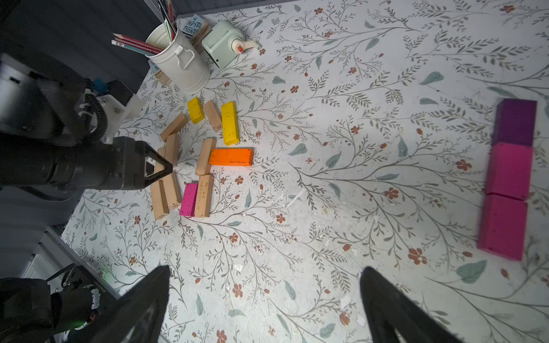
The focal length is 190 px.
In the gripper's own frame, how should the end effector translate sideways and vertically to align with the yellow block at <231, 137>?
Left by 71 mm and down by 33 mm.
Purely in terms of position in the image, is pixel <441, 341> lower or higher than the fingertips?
Lower.
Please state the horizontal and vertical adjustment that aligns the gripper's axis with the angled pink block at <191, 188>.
Left by 149 mm and down by 116 mm.
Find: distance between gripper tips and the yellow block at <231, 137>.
Roughly 316 mm.
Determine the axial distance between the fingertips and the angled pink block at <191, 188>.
Roughly 261 mm.
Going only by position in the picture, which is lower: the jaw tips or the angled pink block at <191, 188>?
The jaw tips.
